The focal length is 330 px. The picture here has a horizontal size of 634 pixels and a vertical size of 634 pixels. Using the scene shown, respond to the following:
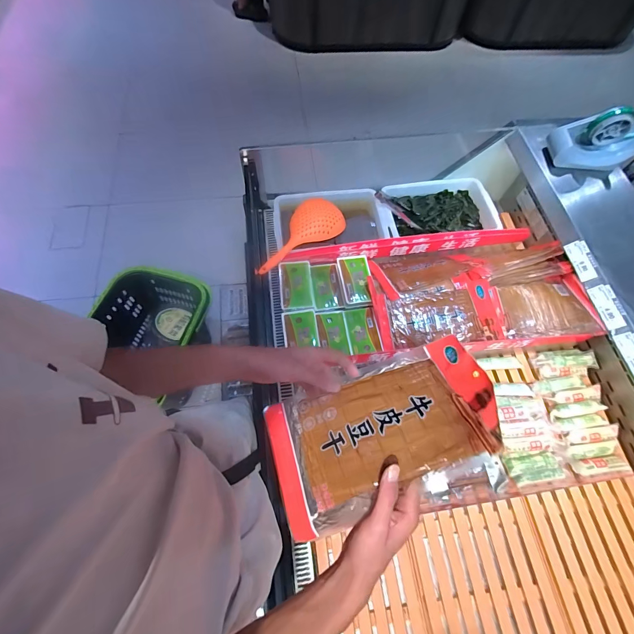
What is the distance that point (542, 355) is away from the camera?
90.6 cm

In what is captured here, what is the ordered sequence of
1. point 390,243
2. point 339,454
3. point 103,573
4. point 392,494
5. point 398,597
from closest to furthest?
point 103,573 → point 392,494 → point 339,454 → point 398,597 → point 390,243

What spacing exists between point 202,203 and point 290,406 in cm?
187.2

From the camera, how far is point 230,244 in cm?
211.0

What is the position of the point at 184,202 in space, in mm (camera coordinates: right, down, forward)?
(-810, -703, 1992)

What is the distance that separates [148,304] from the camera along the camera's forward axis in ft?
4.391

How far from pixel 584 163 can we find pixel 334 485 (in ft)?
3.403

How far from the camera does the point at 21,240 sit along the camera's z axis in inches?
74.29

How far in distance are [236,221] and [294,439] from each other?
1.837 metres

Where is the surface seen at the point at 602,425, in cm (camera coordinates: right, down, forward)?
(72.5, 27.6, 82.6)

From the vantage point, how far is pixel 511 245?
3.396ft

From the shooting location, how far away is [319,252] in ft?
3.024

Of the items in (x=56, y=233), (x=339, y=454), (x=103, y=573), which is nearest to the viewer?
(x=103, y=573)

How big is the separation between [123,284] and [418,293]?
104.7cm

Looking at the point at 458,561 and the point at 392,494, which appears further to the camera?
the point at 458,561

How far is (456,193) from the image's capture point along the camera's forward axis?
1093 millimetres

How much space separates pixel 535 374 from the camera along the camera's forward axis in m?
0.902

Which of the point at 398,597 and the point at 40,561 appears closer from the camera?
the point at 40,561

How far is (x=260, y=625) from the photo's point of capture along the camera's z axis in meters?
0.353

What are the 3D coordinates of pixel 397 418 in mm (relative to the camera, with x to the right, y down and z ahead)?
(103, 130, 417)

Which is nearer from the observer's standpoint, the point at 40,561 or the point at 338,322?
the point at 40,561

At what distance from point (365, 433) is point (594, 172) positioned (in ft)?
3.333

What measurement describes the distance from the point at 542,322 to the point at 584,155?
456mm
